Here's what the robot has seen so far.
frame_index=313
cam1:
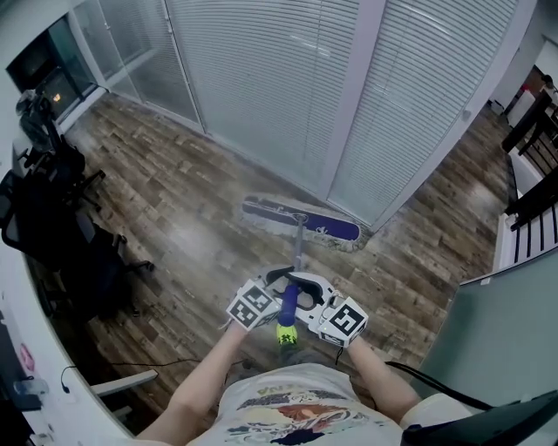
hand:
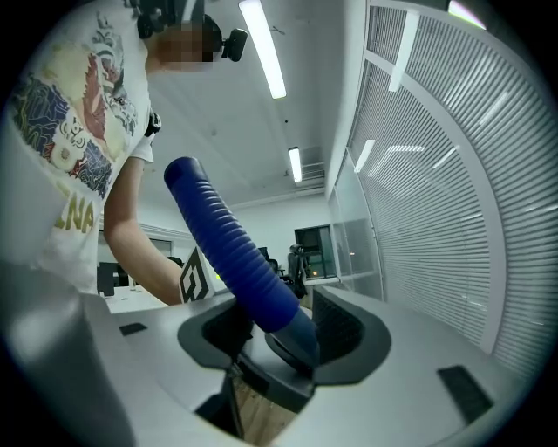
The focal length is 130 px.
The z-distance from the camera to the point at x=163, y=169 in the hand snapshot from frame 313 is 273 centimetres.
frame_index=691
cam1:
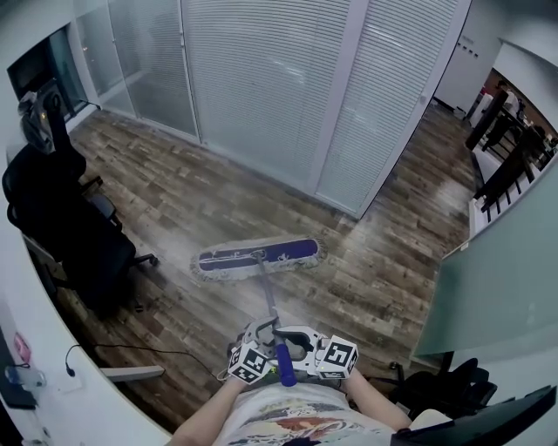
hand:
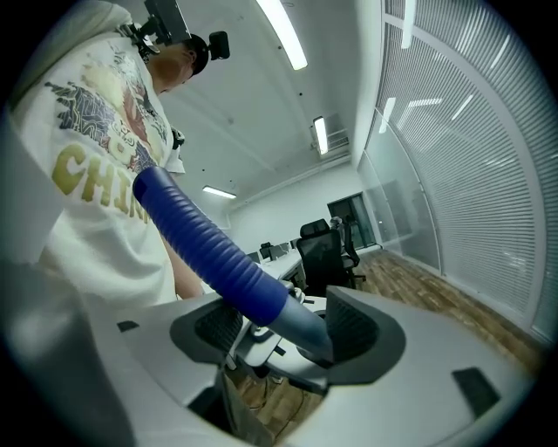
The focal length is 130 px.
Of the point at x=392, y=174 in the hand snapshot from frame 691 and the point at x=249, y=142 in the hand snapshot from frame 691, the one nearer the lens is the point at x=392, y=174 in the hand snapshot from frame 691.
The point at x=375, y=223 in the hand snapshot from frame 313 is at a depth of 133 centimetres.
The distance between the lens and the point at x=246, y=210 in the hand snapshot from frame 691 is 500 centimetres.
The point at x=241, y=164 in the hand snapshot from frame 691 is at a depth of 356 centimetres.
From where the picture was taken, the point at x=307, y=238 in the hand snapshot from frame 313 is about 431 centimetres away.
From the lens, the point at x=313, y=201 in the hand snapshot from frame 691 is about 419 centimetres away.
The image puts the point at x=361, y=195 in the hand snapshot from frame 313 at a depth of 157 centimetres.
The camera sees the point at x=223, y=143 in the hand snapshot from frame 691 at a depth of 266 centimetres.
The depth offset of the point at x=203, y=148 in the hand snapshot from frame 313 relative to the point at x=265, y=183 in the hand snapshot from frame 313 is -180 centimetres.
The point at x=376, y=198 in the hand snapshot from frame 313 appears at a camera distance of 121 centimetres.
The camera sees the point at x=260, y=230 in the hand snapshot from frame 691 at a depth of 479 centimetres.
